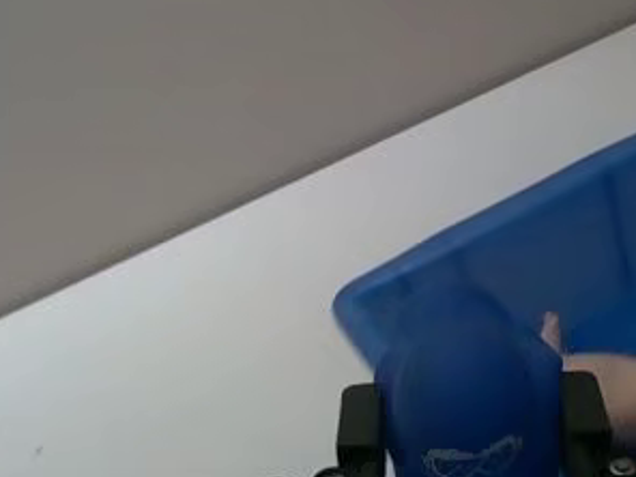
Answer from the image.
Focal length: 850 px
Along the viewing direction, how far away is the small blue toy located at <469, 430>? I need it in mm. ~164 millimetres
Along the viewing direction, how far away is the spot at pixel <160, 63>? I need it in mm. ~516 millimetres
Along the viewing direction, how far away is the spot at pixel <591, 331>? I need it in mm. ~355 millimetres
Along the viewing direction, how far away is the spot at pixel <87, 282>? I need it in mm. ~534 millimetres
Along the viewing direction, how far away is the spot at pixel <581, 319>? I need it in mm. ~359 millimetres
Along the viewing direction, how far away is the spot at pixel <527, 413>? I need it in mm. ~166 millimetres
